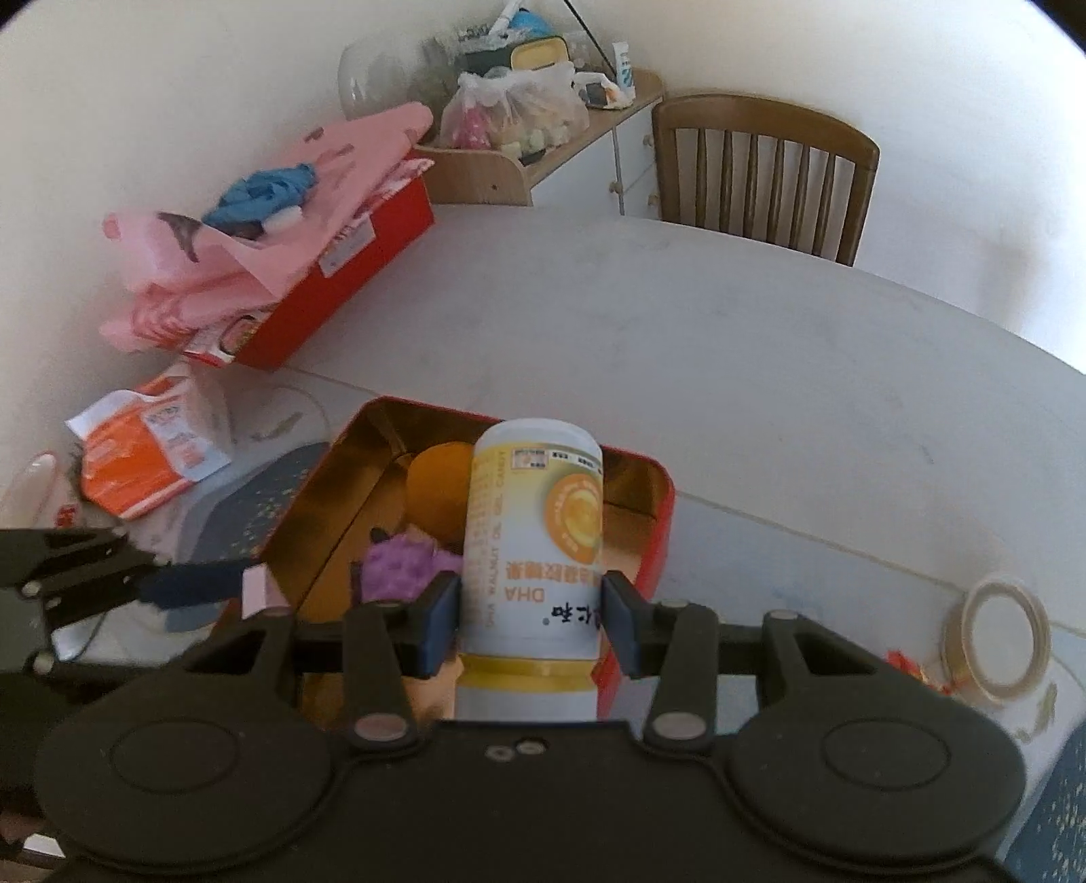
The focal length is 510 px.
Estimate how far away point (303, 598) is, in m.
0.270
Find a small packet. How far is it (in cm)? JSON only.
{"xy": [153, 439], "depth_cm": 31.4}
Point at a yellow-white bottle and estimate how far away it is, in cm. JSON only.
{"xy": [529, 608], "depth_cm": 12.3}
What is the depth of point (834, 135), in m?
0.648
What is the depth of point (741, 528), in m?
0.264
